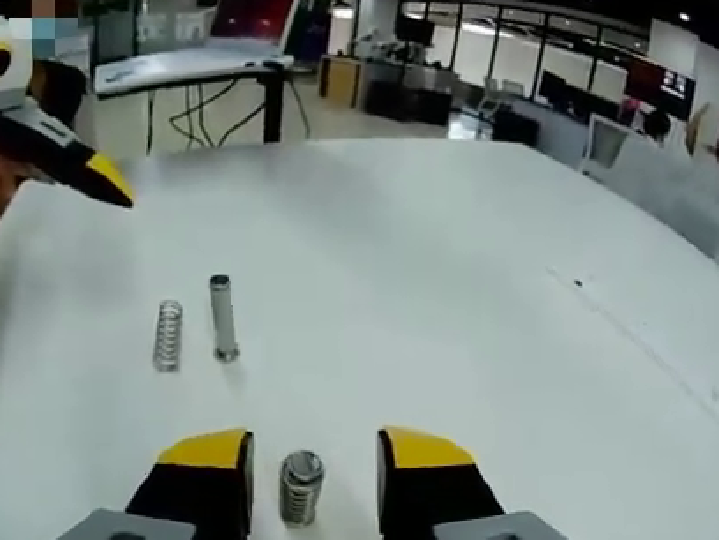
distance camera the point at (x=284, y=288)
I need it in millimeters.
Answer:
Roughly 289 mm.
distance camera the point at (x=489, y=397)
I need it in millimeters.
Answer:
Roughly 227 mm.
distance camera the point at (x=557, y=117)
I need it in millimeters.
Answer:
Roughly 3810 mm.
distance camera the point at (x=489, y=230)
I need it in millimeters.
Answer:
Roughly 449 mm.
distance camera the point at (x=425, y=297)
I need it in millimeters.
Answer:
Roughly 310 mm.
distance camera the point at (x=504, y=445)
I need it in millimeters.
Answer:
Roughly 197 mm.
